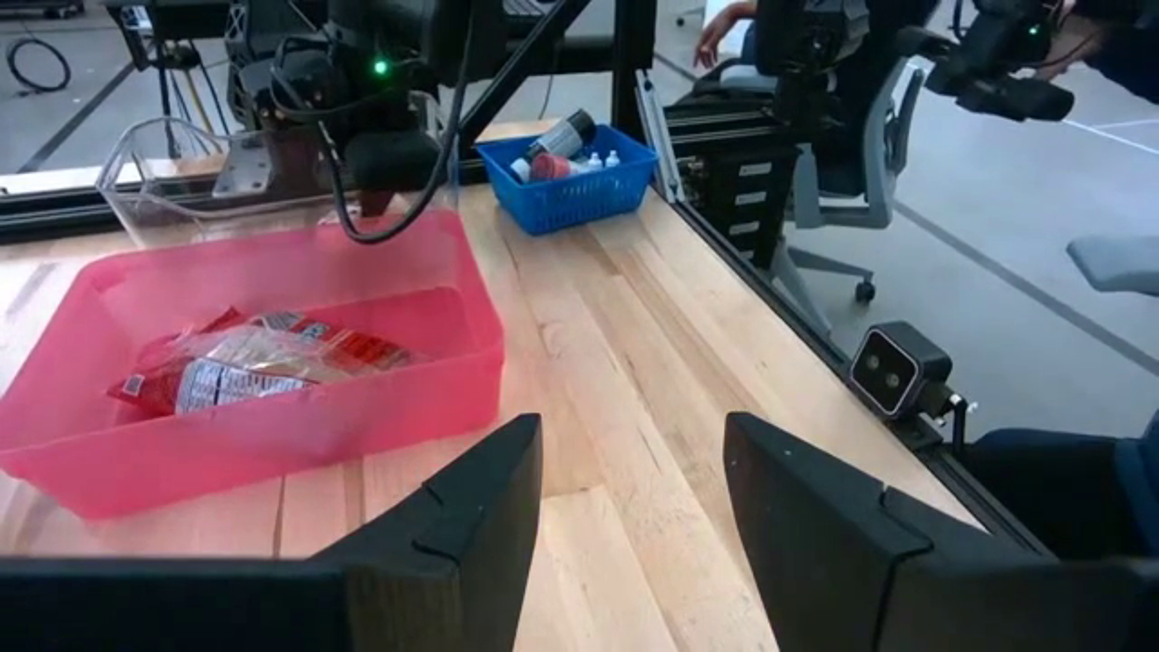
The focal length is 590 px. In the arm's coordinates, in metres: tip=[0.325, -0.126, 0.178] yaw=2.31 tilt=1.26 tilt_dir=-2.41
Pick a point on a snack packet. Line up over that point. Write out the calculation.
Snack packet: pixel (267, 354)
Where the gripper would land: below the picture
Error right in the picture ≈ -0.205 m
Error up in the picture ≈ 0.204 m
Picture right, in the arm's axes = (cos(yaw), sin(yaw)) = (cos(2.31), sin(2.31)) = (-0.674, 0.739)
Picture up, in the arm's axes = (-sin(yaw), cos(yaw)) = (-0.739, -0.674)
Move = error right × picture right + error up × picture up = -0.205 × (-0.674, 0.739) + 0.204 × (-0.739, -0.674) = (-0.013, -0.289) m
Goal = tip + move = (0.325, -0.126) + (-0.013, -0.289) = (0.312, -0.415) m
Length of the move = √((-0.013)² + (-0.289)²) = 0.289 m
Already lined up (within 0.02 m)? 0.289 ≥ 0.02, so no
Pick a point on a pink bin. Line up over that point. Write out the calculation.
Pink bin: pixel (118, 462)
Where the gripper would land: below the picture
Error right in the picture ≈ -0.237 m
Error up in the picture ≈ 0.112 m
Picture right, in the arm's axes = (cos(yaw), sin(yaw)) = (cos(2.31), sin(2.31)) = (-0.674, 0.739)
Picture up, in the arm's axes = (-sin(yaw), cos(yaw)) = (-0.739, -0.674)
Move = error right × picture right + error up × picture up = -0.237 × (-0.674, 0.739) + 0.112 × (-0.739, -0.674) = (0.077, -0.251) m
Goal = tip + move = (0.325, -0.126) + (0.077, -0.251) = (0.402, -0.377) m
Length of the move = √(0.077² + (-0.251)²) = 0.263 m
Already lined up (within 0.02 m)? 0.263 ≥ 0.02, so no
